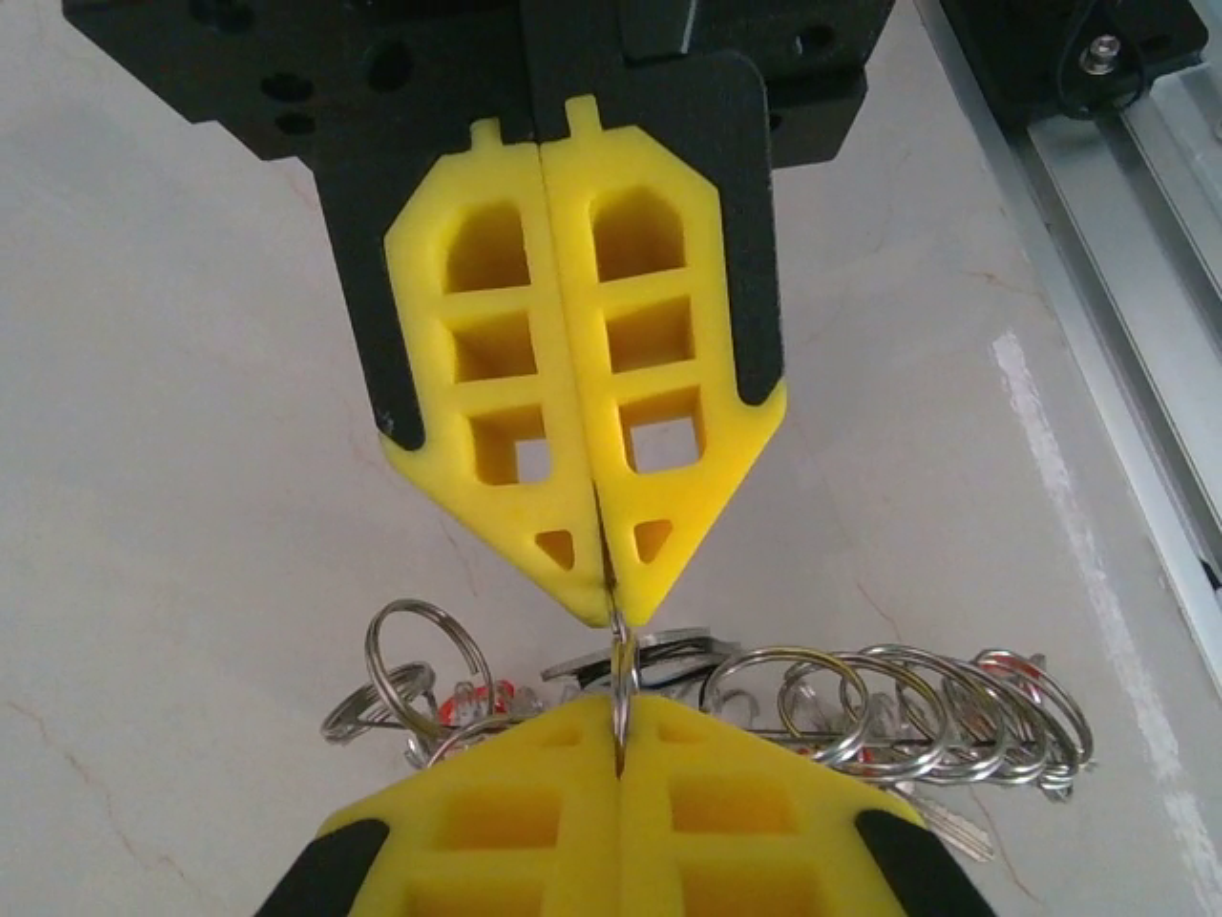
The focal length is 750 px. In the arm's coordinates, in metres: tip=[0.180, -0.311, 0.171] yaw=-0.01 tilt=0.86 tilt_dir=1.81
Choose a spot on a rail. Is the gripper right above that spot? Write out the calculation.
Rail: pixel (1146, 172)
Spot straight below the gripper: (767, 746)
Gap right in the image: about 0.147 m
Gap up in the image: about 0.185 m
Image right, in the arm's axes = (cos(yaw), sin(yaw)) = (cos(-0.01), sin(-0.01)) = (1.000, -0.010)
Image up, in the arm's axes = (-sin(yaw), cos(yaw)) = (0.010, 1.000)
Move = gap right * image right + gap up * image up = 0.147 * (1.000, -0.010) + 0.185 * (0.010, 1.000) = (0.149, 0.184) m
Target = tip + move = (0.180, -0.311) + (0.149, 0.184) = (0.329, -0.127) m
Distance to move = sqrt(0.149^2 + 0.184^2) = 0.237 m
Lined up (within 0.02 m)? 0.237 >= 0.02, so no
